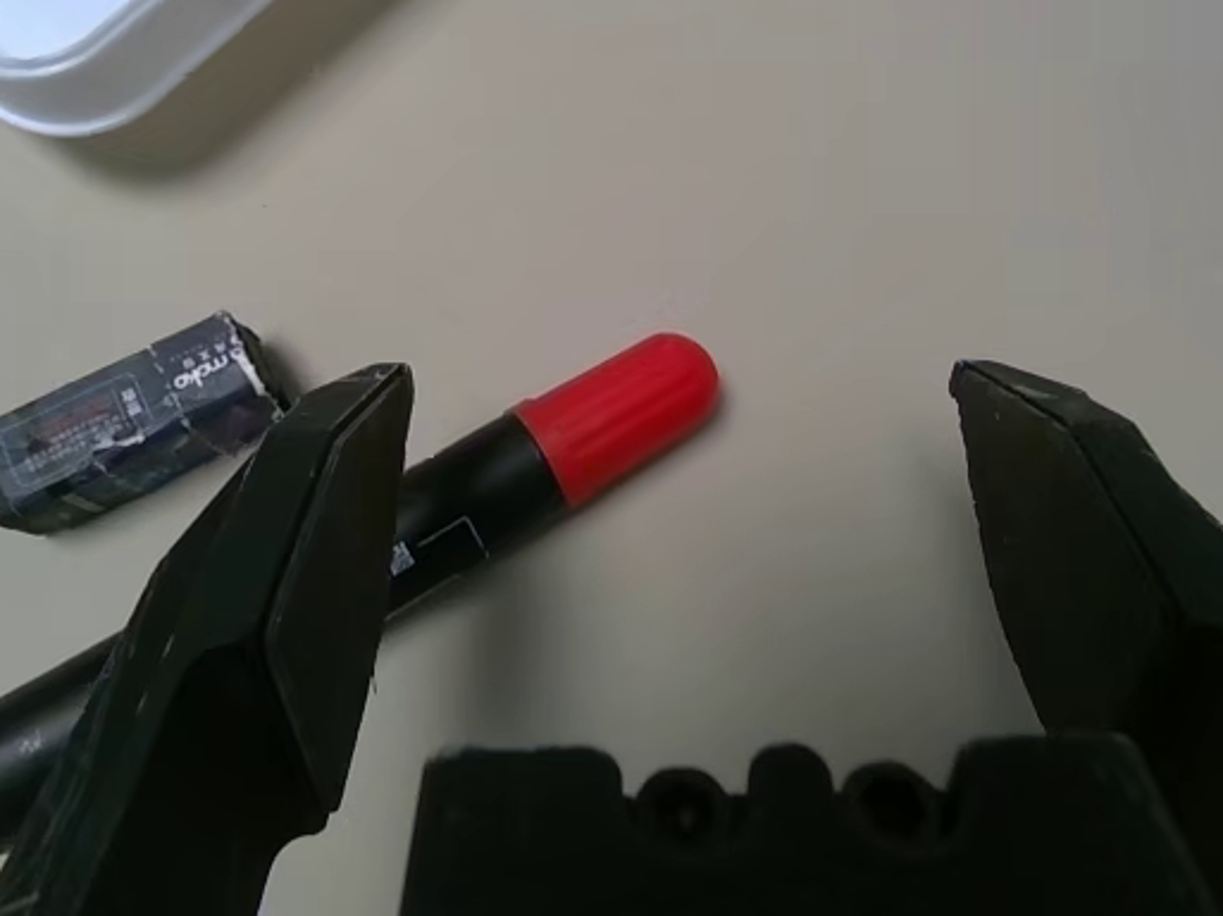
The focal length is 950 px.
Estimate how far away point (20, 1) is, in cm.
17.6
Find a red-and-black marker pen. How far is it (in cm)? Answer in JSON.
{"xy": [573, 440], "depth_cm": 14.6}
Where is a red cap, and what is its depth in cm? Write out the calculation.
Pixel: (628, 409)
Edges: (600, 366), (654, 454)
Apparent span = sqrt((654 - 600)^2 + (454 - 366)^2) = 103 px
Real span: about 1.7 cm
Depth = focal length * real span / apparent span = 950 * 1.7 / 103 = 15.7 cm
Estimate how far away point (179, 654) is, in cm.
8.0
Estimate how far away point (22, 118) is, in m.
0.159
